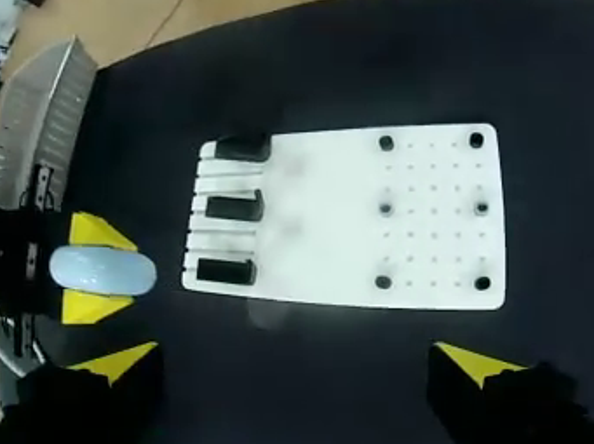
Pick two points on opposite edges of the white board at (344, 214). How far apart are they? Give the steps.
Actual size ≈ 15.5 cm
Edges: (344, 131), (344, 305)
Apparent size = 305 - 131 = 174 px
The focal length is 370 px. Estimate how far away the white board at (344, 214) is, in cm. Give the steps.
Distance = focal length * actual size / apparent size = 370 * 15.5 / 174 = 33.0 cm
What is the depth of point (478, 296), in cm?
26.3
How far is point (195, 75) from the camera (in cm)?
42.6
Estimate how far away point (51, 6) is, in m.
2.552
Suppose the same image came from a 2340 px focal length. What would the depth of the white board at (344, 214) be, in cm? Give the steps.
Distance = focal length * actual size / apparent size = 2340 * 15.5 / 174 = 208.4 cm
